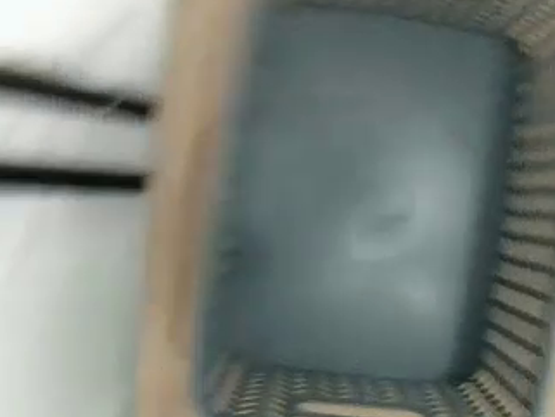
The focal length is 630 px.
(1) distance from camera to the point at (x=344, y=165)? Reply in plain English.
Solution: Depth: 48.1 cm.
(2) distance the point at (x=490, y=184) and the point at (x=308, y=314)
Reply in plain English.
Solution: Roughly 17.6 cm.
(3) Checking: how far is the point at (x=161, y=348) from my camera right now? Reply in plain English.
Solution: It's about 49.3 cm away.
(4) what is distance of the point at (x=173, y=224) to the camera
Reply in plain English.
Solution: The depth is 48.9 cm.
(5) Please verify whether the lens is less than 20 cm from the point at (x=450, y=179). Answer yes or no.
Solution: no
(6) What depth would a depth sensor at the camera report for the point at (x=308, y=314)? Reply in plain English.
Solution: Somewhere near 48.5 cm.
(7) Distance, the point at (x=331, y=49) to the point at (x=161, y=348)? Reply in plain English.
Solution: roughly 27.2 cm
(8) Distance of the point at (x=490, y=184) from the lens? Reply in plain English.
Solution: Around 47.5 cm.
